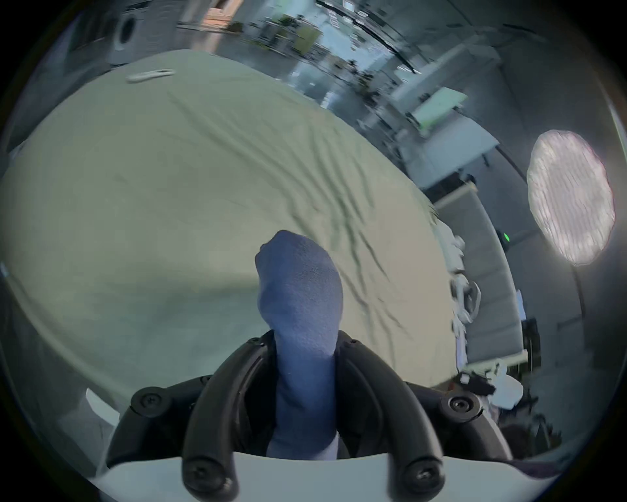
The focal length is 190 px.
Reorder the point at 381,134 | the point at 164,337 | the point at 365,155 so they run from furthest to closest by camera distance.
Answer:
the point at 381,134, the point at 365,155, the point at 164,337

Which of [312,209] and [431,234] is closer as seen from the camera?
[312,209]

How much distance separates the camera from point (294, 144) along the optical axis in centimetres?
45.5

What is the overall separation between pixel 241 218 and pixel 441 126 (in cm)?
441.6

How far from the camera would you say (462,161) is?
78.96 inches

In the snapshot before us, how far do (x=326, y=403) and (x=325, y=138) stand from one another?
27.92 inches

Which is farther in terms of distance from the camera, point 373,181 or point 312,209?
point 373,181

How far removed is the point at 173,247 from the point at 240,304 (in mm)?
122

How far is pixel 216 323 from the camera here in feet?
0.669

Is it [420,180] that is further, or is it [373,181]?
[420,180]

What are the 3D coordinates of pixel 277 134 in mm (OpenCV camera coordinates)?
(-98, -318, 435)

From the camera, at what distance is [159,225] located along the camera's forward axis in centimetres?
20.2

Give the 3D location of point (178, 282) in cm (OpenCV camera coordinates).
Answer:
(-17.3, 4.0, 19.5)

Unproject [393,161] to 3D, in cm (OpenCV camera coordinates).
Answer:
(143.1, -162.6, 291.5)

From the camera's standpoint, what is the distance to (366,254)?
0.433 meters

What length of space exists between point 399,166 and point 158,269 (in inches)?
148.97

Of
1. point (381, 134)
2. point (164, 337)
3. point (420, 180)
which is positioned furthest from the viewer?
point (381, 134)

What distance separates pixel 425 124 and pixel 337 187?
12.879 feet

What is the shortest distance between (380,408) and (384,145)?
13.090ft

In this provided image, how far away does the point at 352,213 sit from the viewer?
0.471 meters

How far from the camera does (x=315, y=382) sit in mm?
73

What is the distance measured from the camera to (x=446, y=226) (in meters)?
0.934

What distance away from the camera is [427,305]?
0.548 m
